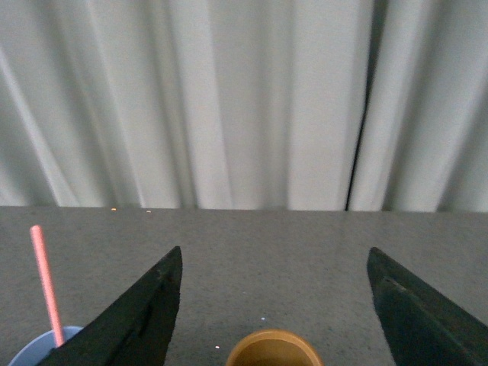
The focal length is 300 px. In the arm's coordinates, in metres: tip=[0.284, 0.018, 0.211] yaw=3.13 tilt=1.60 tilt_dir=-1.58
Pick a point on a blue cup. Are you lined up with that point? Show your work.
Blue cup: pixel (33, 354)
Where the gripper would land, going straight down: below the picture
Error right in the picture ~ -0.224 m
Error up in the picture ~ 0.102 m
Picture right, in the arm's axes = (cos(yaw), sin(yaw)) = (cos(3.13), sin(3.13)) = (-1.000, 0.012)
Picture up, in the arm's axes = (-sin(yaw), cos(yaw)) = (-0.012, -1.000)
Move = error right * picture right + error up * picture up = -0.224 * (-1.000, 0.012) + 0.102 * (-0.012, -1.000) = (0.223, -0.105) m
New position = tip + move = (0.284, 0.018) + (0.223, -0.105) = (0.507, -0.087) m
Length of the move = sqrt(0.223**2 + (-0.105)**2) = 0.246 m
Lined up (within 0.02 m)? 0.246 >= 0.02, so no
